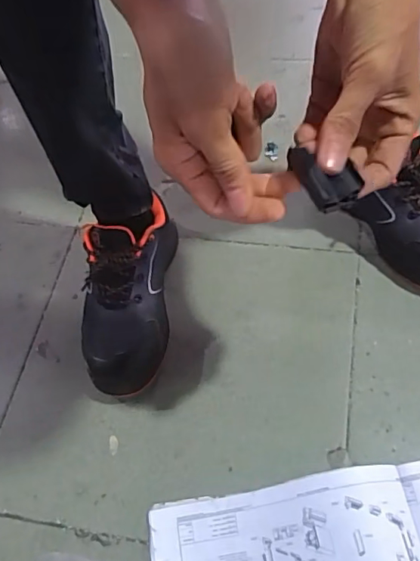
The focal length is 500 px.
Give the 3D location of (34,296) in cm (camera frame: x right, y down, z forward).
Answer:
(-23.7, 2.4, 66.9)

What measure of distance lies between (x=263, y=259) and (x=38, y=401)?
1.111ft

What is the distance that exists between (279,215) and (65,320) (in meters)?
0.402

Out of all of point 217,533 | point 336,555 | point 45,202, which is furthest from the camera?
point 45,202

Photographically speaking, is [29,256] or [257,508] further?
[29,256]

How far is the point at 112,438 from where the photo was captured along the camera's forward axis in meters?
0.541

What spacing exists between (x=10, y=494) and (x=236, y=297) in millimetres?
351

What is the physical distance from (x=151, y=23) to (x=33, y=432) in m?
0.455

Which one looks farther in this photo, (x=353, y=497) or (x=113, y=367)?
(x=113, y=367)

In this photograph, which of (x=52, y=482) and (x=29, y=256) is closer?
(x=52, y=482)

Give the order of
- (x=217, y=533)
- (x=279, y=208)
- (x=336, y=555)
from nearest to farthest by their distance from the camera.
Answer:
(x=279, y=208) → (x=336, y=555) → (x=217, y=533)

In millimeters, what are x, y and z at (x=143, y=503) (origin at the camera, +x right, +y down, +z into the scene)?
(-71, 236, 497)

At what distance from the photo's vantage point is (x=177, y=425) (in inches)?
21.60

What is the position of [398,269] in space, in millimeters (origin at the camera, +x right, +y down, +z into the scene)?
(238, -11, 636)

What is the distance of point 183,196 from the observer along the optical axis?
77.2cm

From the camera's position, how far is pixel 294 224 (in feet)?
2.293

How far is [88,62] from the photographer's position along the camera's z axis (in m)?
0.454

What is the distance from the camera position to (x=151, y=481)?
511 millimetres

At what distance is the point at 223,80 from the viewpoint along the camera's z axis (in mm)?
283

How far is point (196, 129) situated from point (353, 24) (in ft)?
0.362

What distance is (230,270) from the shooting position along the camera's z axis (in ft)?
2.186

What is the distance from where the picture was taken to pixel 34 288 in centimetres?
67.7

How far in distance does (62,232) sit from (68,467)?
13.54 inches
